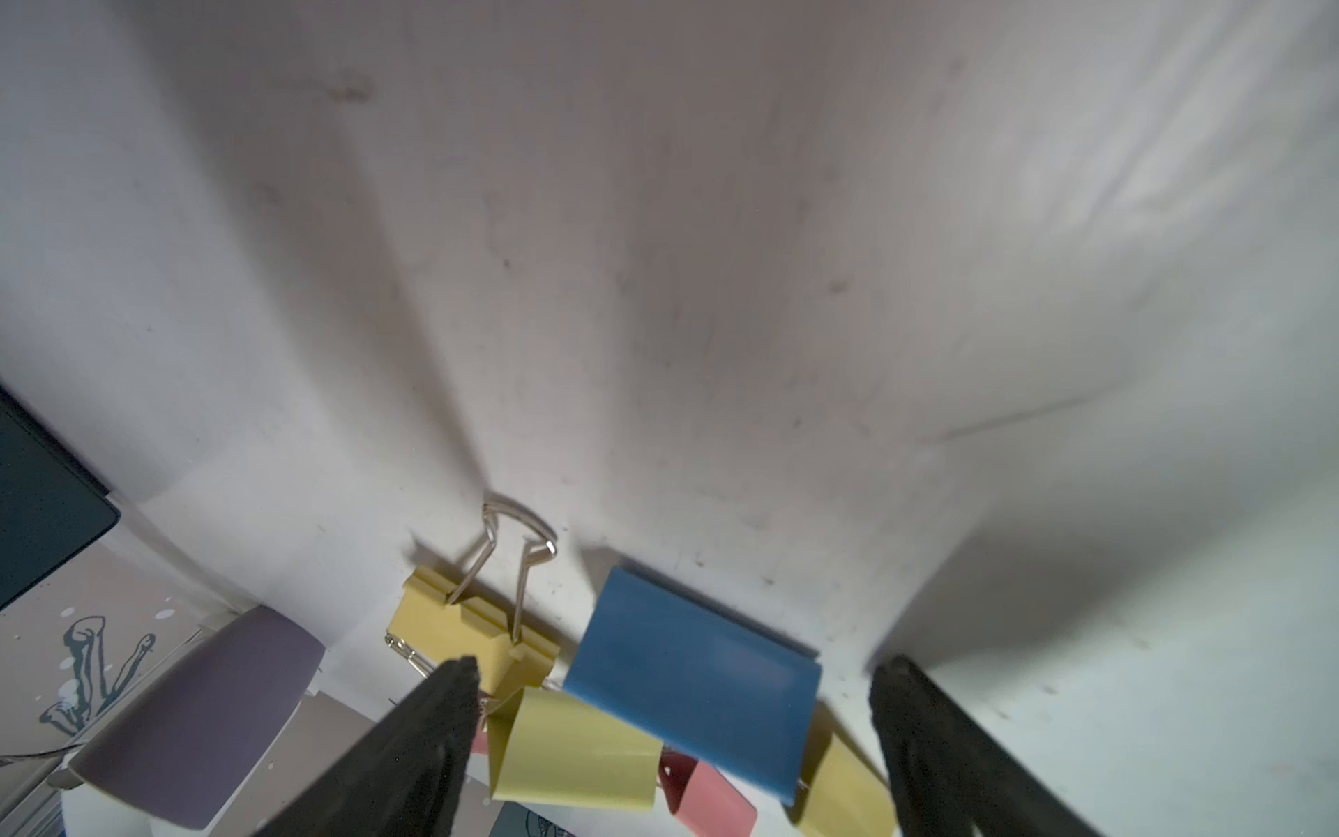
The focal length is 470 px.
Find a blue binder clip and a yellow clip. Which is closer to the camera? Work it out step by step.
Blue binder clip: pixel (671, 667), depth ~ 10.0 cm
Yellow clip: pixel (569, 757), depth ~ 13.7 cm
Compare the depths: 10.0 < 13.7
Answer: blue binder clip
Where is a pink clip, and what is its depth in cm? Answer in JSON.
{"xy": [708, 806], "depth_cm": 17.7}
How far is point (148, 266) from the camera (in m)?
0.105
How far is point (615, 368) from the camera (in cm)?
7.3
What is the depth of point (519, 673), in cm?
14.5
